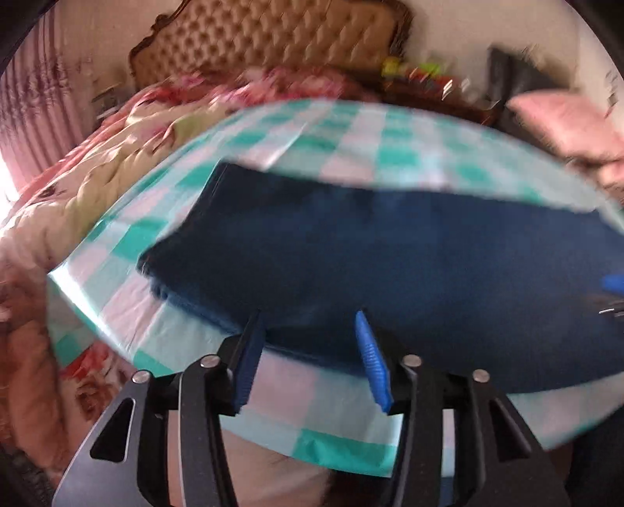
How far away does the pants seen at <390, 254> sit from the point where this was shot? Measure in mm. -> Around 179 mm.
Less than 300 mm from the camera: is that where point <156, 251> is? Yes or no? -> Yes.
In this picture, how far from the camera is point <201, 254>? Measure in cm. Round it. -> Around 16 cm.
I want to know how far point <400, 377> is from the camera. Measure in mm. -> Around 67 mm.
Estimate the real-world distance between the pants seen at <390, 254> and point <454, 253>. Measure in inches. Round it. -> Around 2 in.
